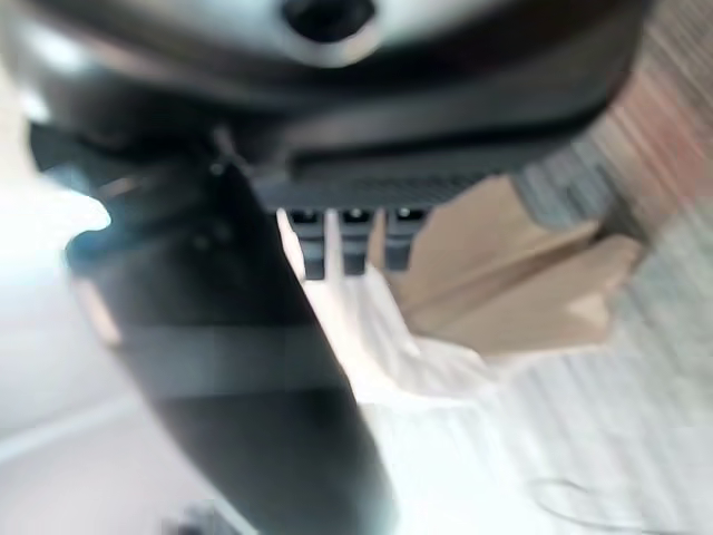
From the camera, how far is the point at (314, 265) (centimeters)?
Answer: 15 cm or so.
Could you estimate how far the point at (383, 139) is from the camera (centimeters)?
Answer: Depth: 6 cm.
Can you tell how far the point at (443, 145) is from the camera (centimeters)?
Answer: Somewhere near 6 cm.
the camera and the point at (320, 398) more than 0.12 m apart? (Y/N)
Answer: N
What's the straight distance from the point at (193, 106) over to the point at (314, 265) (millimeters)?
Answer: approx 98 mm
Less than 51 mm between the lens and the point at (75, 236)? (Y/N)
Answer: N
